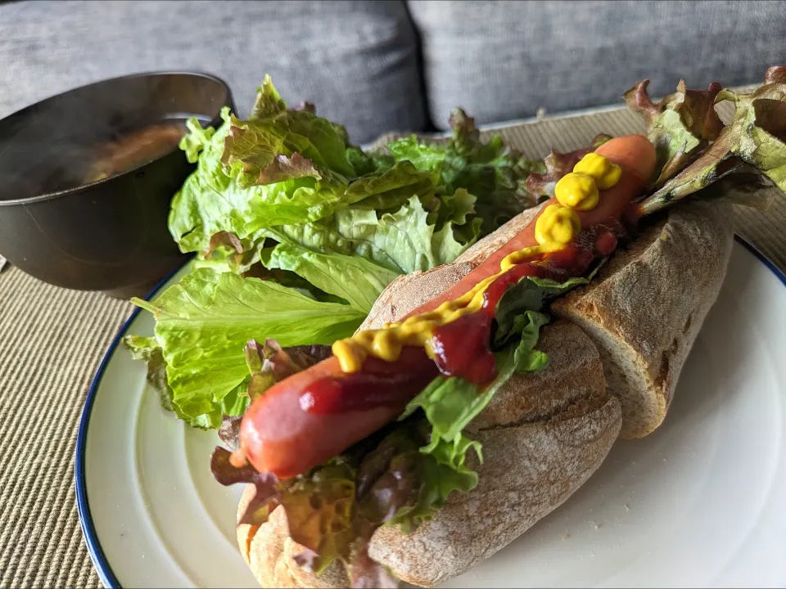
Judging by the image, how wide do you think the red ketchup drizzle is?
1.9 centimetres, roughly.
Depth reading at the hot dog?
Somewhere near 23.6 centimetres.
How distant is the hot dog at pixel (341, 429) from the yellow mustard at pixel (472, 301)?
Roughly 5.5 centimetres.
Depth reading at the yellow mustard at pixel (472, 301)?
Depth: 25.6 centimetres.
